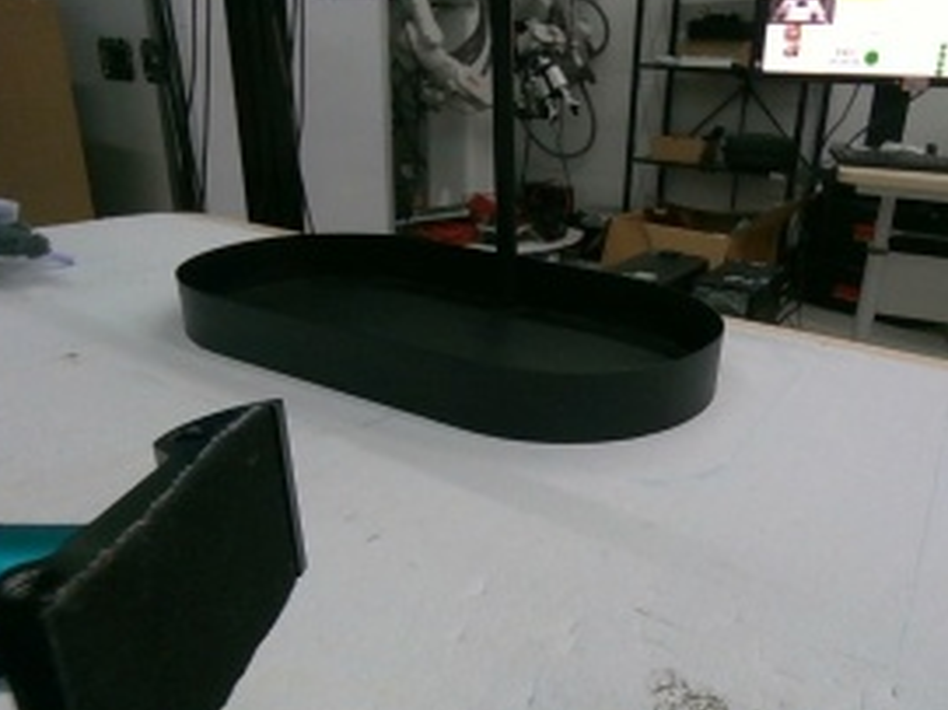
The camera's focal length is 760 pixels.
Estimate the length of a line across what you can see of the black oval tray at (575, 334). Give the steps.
Real span ≈ 25.5 cm
Opposite edges: (179, 290), (714, 381)
Apparent span = sqrt((714 - 179)^2 + (381 - 290)^2) = 543 px
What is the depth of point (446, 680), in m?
0.181
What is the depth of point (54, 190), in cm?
189.6
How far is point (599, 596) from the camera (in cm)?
21.3
